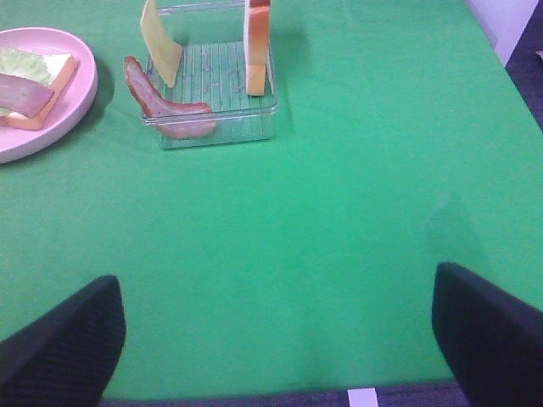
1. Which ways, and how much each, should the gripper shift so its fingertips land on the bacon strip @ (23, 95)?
About 0.253 m left, 0.003 m up and 0.359 m forward.
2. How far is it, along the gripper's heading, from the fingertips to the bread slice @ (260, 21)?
0.337 m in the pointing direction.
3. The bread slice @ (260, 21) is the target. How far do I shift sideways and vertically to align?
0.003 m left and 0.076 m up should do it.
